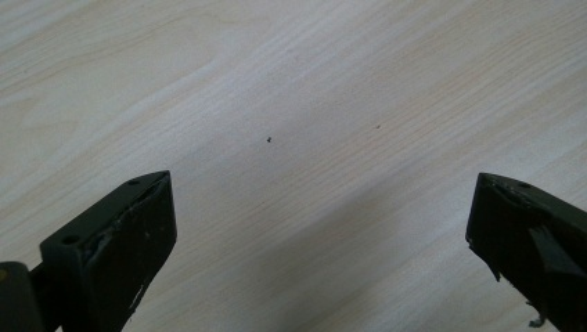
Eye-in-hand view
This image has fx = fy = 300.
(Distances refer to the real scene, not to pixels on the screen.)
distance from the spot at (551, 28) to the spot at (278, 300) is roughly 0.179 meters
The z-distance from the camera to the spot at (362, 206) is 0.132 meters.
distance from the spot at (269, 85) to the spot at (65, 40) is roughly 0.106 meters
The distance of the spot at (378, 89) from the spot at (409, 287) is about 0.089 meters.
Looking through the camera, the spot at (409, 287) is about 0.127 meters away.
The spot at (269, 85) is at a depth of 0.142 meters.
